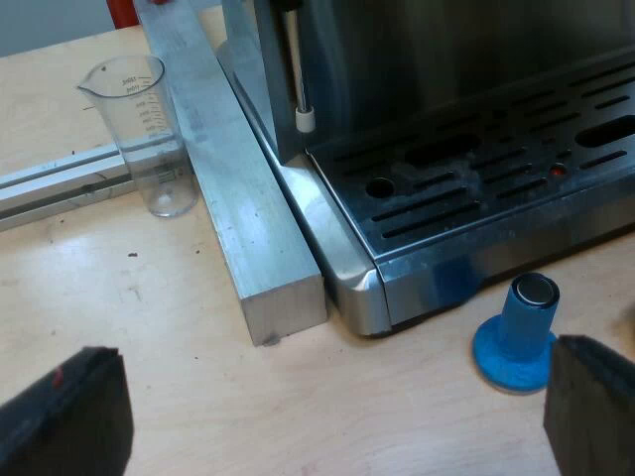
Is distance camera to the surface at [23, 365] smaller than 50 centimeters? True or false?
True.
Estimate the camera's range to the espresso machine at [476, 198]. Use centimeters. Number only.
38.2
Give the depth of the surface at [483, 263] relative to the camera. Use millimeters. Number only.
370
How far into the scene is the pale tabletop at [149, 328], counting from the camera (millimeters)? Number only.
405
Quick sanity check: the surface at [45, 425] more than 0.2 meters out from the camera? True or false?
False.
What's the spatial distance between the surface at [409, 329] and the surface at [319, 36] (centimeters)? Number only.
19.2
